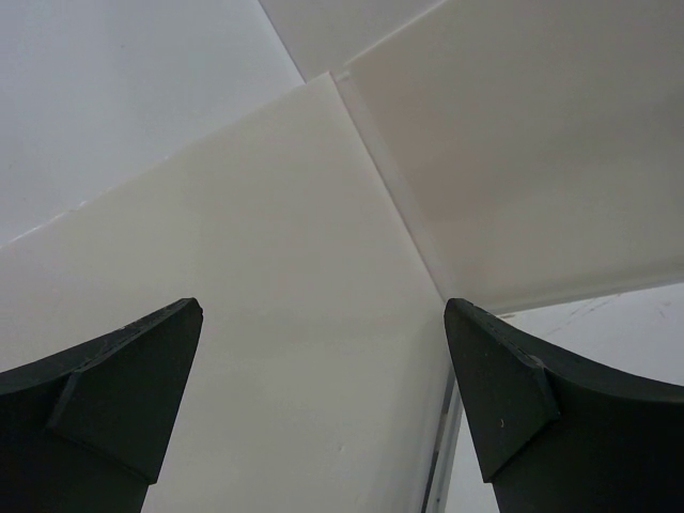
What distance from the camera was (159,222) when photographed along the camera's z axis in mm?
385

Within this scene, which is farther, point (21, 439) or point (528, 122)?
point (528, 122)

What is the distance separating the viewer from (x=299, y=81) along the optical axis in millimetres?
771

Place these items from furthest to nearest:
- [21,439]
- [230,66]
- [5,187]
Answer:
1. [230,66]
2. [5,187]
3. [21,439]

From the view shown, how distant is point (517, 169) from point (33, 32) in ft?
2.179

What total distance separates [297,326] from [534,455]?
43.3 cm

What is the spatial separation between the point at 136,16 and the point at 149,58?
5.1 centimetres

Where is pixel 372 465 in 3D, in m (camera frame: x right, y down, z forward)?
(0.037, 0.274, 0.563)

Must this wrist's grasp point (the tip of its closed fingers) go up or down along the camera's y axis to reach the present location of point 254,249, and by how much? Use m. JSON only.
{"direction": "up", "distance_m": 0.031}

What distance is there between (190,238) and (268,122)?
22.9 centimetres

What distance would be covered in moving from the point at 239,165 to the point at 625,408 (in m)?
0.483

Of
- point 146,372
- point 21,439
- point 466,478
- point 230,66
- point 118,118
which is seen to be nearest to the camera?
point 21,439

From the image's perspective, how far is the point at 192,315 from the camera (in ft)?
0.450

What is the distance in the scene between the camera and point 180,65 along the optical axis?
21.48 inches

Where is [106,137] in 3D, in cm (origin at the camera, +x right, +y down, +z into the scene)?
(-25.4, -13.4, 44.2)

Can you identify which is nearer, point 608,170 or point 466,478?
point 466,478

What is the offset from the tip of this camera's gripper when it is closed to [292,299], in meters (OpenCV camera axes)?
(-0.058, 0.029, 0.361)

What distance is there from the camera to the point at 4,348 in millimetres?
268

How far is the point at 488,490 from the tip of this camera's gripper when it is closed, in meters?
0.074

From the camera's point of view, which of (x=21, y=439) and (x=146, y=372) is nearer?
(x=21, y=439)

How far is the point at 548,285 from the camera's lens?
0.792 meters

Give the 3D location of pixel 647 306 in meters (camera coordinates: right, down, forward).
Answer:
(0.479, 0.069, 0.655)

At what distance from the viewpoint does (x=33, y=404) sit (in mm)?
64

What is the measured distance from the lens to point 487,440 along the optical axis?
0.113 m

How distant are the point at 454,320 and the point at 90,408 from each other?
0.107 m

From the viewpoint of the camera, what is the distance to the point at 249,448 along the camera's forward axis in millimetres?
407

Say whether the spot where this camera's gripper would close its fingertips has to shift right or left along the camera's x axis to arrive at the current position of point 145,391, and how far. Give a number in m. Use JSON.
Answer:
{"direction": "left", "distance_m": 0.043}
